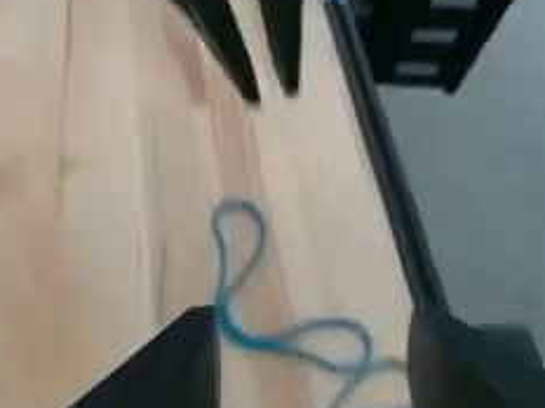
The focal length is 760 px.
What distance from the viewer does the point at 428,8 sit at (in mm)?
708

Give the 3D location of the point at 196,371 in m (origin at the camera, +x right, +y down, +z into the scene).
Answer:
(-0.008, 0.018, 0.083)

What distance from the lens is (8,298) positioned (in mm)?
358

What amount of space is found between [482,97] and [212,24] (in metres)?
1.63

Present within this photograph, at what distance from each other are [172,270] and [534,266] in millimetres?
1287

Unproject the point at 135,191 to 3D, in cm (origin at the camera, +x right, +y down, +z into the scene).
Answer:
(-7.5, -0.7, 41.3)

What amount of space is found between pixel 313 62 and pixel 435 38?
0.27m

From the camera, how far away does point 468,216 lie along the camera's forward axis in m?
1.57

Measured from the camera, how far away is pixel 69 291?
0.37 m

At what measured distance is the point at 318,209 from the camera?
0.44 metres

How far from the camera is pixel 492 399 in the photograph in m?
0.08

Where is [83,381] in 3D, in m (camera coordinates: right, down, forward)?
(-0.086, 0.081, 0.343)

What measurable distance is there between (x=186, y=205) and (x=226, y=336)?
0.265 feet

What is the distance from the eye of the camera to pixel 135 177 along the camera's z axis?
0.42 m

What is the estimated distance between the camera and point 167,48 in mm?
485

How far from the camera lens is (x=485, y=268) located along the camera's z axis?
4.938 ft

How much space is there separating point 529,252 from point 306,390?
1.30 m

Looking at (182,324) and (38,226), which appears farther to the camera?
(38,226)

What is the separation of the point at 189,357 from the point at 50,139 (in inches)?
14.05
